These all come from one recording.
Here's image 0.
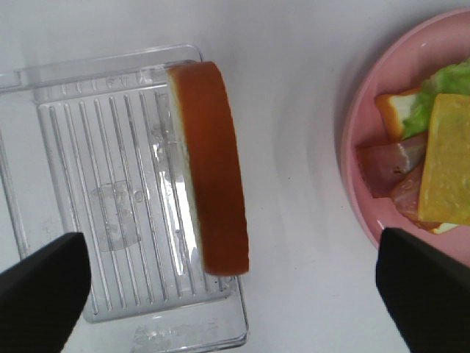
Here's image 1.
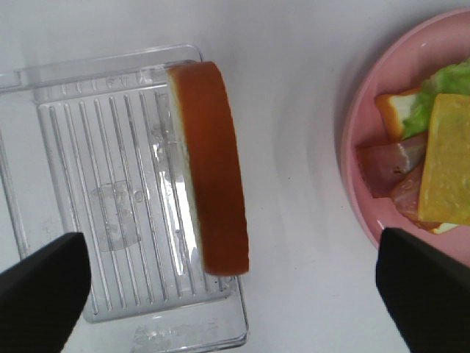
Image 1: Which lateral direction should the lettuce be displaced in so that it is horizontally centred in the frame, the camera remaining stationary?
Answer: left
